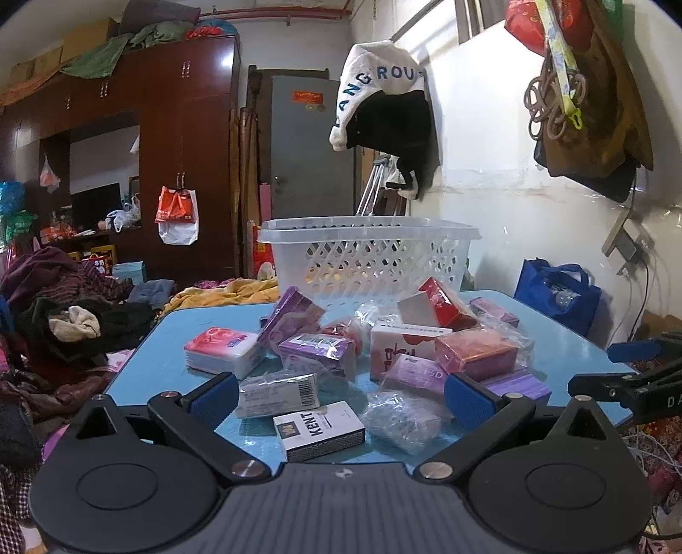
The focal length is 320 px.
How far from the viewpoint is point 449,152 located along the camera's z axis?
1.263 metres

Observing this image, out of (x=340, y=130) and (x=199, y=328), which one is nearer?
(x=199, y=328)

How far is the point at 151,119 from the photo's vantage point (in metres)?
1.896

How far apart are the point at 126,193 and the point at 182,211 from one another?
92.2 cm

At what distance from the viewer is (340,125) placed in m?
1.256

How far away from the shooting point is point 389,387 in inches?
9.42

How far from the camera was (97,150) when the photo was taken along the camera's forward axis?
2.159m

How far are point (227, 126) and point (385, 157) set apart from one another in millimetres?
1269

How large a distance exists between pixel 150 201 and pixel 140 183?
0.609 ft

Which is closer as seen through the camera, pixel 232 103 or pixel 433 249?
pixel 433 249

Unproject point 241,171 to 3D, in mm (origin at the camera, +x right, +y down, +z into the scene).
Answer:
(-869, -1141, 2504)

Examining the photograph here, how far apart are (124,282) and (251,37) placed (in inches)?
105.75

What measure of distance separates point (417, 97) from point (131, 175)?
2595mm

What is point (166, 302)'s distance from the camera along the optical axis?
1278 mm

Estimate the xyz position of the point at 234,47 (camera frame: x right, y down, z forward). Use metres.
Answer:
(-0.873, -2.081, 1.865)

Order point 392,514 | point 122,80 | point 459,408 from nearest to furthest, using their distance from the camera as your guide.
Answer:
1. point 392,514
2. point 459,408
3. point 122,80

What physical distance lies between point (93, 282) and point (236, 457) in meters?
1.601

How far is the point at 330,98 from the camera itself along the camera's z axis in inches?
96.94

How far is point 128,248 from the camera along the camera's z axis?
2.179 meters

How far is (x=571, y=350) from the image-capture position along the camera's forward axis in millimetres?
328

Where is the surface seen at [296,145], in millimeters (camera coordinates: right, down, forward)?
(-399, -1389, 2557)

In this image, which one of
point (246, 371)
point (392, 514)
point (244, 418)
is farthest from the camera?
point (246, 371)

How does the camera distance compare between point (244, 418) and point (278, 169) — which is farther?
point (278, 169)
